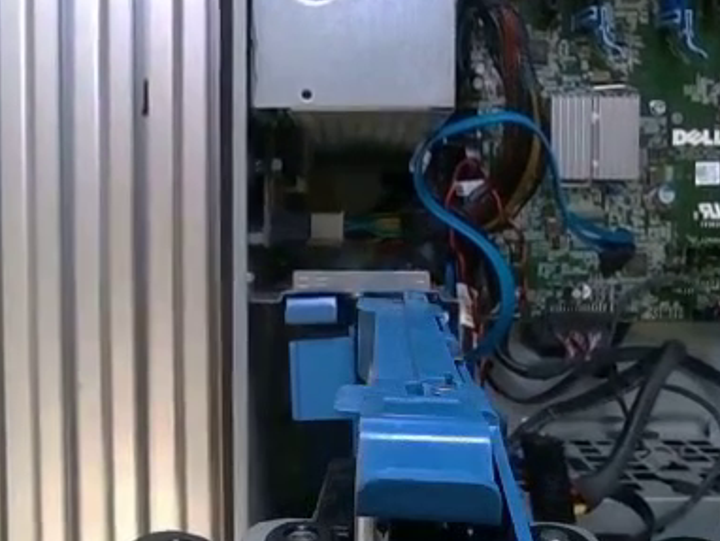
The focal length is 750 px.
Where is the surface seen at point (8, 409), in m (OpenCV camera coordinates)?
(-0.185, 0.073, 0.389)

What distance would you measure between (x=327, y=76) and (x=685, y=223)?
23.2cm

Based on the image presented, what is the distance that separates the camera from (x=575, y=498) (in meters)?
0.193

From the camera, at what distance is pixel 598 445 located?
377 mm

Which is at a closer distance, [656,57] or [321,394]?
[321,394]

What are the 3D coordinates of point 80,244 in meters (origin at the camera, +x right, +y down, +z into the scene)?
(-0.146, -0.014, 0.387)

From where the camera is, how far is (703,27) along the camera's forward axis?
369 millimetres

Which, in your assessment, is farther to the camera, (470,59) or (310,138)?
(470,59)

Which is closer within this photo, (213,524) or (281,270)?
(281,270)

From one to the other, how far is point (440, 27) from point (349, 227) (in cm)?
9.9

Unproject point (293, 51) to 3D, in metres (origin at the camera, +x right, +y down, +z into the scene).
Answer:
(-0.020, -0.067, 0.226)

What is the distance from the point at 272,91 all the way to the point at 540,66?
0.189 meters

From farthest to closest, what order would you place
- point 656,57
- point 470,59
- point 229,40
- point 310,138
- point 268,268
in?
point 656,57
point 470,59
point 310,138
point 268,268
point 229,40

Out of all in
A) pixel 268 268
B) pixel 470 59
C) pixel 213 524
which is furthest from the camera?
pixel 213 524

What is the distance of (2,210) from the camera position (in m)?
0.384

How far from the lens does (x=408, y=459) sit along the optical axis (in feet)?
0.351

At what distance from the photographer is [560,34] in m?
0.369

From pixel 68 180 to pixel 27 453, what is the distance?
14.6cm

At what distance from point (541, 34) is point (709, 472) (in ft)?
0.708

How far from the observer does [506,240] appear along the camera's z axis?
14.72 inches

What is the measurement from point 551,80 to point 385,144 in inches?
4.38

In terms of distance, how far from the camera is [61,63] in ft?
1.256

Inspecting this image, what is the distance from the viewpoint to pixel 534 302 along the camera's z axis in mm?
376
